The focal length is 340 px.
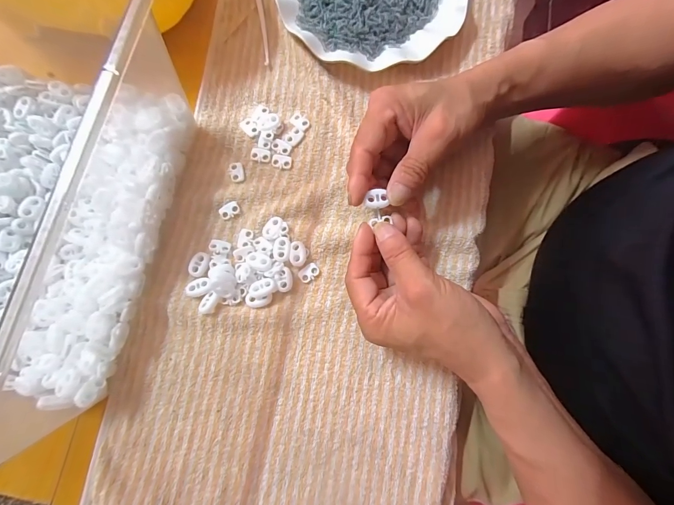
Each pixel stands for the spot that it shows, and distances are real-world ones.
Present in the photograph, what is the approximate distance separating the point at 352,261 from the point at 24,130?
0.31m

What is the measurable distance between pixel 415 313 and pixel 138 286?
0.716ft

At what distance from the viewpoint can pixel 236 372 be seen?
11.41 inches

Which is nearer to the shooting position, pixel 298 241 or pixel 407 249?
pixel 407 249

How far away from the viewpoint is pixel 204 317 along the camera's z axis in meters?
0.29

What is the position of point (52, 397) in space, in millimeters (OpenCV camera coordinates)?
(-211, 107, 254)

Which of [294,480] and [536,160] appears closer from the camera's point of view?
[294,480]

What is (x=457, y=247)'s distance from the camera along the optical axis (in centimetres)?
30.7

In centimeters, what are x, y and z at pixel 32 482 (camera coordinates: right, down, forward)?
(-25.0, 18.9, 28.2)

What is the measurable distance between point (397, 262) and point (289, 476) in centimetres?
19.5

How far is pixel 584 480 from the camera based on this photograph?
0.21m

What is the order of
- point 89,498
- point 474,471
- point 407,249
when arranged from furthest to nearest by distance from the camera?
1. point 474,471
2. point 89,498
3. point 407,249

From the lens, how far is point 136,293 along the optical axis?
27.7 cm

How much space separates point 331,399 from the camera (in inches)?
11.27

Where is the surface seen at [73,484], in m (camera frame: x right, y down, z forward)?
(-0.222, 0.196, 0.289)

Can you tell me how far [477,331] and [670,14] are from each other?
0.30 meters

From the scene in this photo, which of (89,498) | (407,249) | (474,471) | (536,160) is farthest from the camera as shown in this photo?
(536,160)

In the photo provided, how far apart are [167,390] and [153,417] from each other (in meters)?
0.02

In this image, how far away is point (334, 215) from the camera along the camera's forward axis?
0.32 m

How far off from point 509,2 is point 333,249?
0.32 metres

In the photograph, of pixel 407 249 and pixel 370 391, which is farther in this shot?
pixel 370 391

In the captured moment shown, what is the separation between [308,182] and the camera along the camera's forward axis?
32.0cm

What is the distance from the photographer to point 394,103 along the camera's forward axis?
25.2 cm
